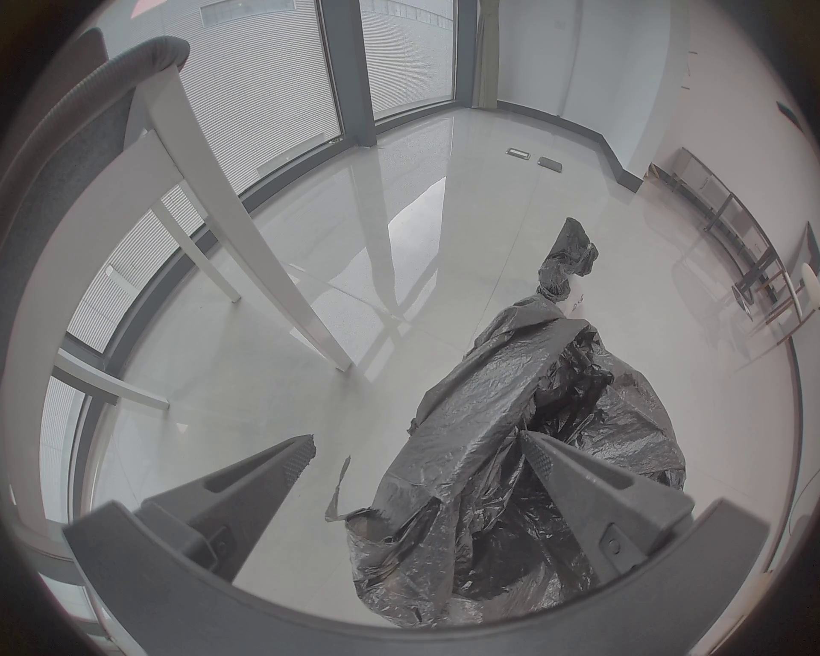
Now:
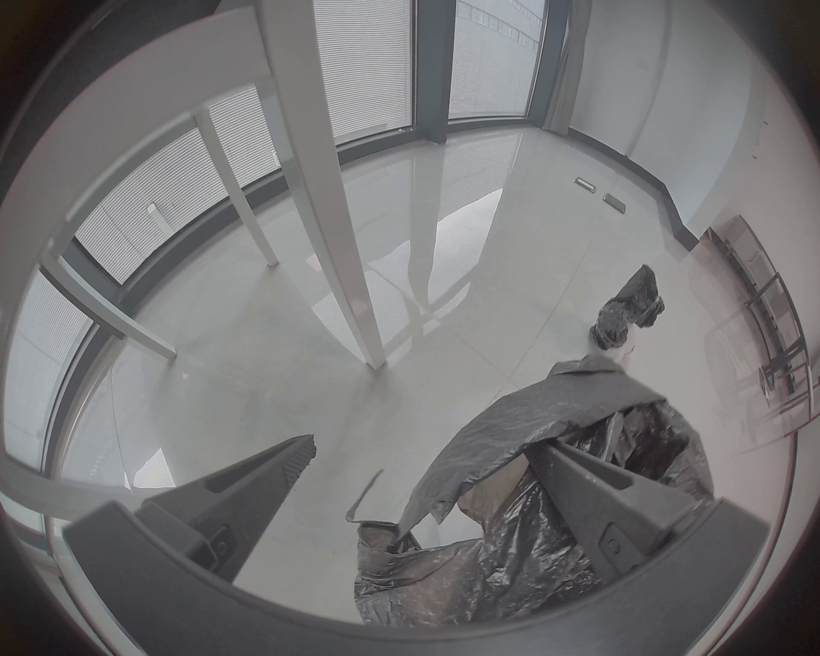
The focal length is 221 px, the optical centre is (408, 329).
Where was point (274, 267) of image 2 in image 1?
[238, 302]
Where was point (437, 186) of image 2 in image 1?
[375, 190]
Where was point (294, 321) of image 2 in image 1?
[267, 348]
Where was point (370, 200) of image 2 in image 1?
[314, 218]
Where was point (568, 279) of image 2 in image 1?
[513, 250]
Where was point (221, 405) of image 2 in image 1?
[220, 440]
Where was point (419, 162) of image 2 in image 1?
[355, 169]
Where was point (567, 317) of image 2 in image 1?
[517, 285]
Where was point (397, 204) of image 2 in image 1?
[340, 216]
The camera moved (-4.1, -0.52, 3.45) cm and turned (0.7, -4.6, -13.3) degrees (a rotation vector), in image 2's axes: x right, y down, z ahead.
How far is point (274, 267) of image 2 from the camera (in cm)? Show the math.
Same point in image 1: (238, 302)
Lens distortion: too large to triangulate
Depth by eye ≈ 47.2 cm
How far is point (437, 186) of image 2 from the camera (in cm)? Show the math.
Same point in image 1: (375, 190)
Lens distortion: too large to triangulate
Depth by eye ≈ 64.6 cm
